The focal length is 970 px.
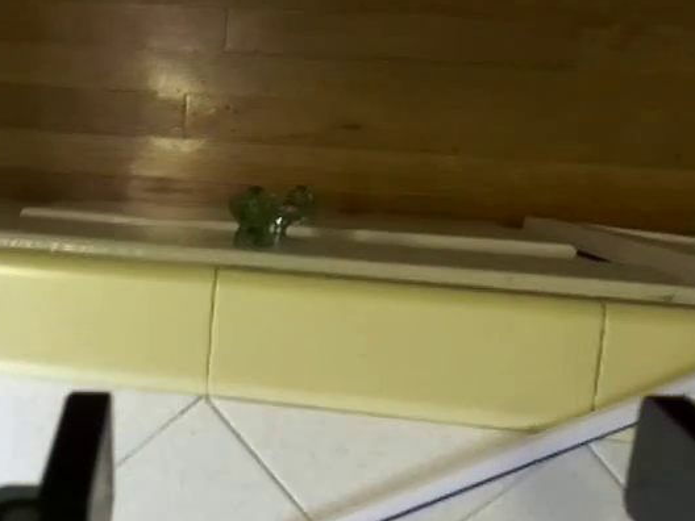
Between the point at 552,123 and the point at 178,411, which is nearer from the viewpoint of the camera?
the point at 178,411

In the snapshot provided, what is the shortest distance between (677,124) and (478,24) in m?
0.276

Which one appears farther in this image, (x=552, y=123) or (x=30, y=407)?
(x=552, y=123)

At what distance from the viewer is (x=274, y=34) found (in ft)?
4.293

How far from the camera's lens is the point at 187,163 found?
1.325 meters

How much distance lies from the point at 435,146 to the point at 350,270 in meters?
0.931

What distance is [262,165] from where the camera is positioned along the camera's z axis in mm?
1323

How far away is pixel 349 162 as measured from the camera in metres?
1.319

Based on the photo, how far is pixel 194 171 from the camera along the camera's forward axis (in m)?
1.325

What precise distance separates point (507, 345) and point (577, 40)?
977mm

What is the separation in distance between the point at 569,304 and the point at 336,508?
12.6 centimetres

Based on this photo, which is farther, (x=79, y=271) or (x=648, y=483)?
(x=79, y=271)

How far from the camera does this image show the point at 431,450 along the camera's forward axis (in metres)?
0.407

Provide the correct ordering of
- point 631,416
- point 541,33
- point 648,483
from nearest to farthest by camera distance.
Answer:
point 648,483, point 631,416, point 541,33

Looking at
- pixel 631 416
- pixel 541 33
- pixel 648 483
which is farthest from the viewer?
pixel 541 33

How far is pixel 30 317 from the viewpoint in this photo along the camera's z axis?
40.3cm

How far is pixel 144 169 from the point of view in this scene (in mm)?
1327

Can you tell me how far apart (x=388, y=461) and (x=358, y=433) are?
0.67 inches

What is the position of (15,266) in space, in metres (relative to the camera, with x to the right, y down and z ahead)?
(-0.143, 0.002, 0.403)

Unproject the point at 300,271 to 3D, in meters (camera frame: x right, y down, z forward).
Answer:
(-0.020, 0.005, 0.404)

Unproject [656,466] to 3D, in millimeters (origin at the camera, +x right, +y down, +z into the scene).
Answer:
(48, 33, 162)

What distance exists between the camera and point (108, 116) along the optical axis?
1.323m

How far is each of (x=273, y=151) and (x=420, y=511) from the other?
3.134ft
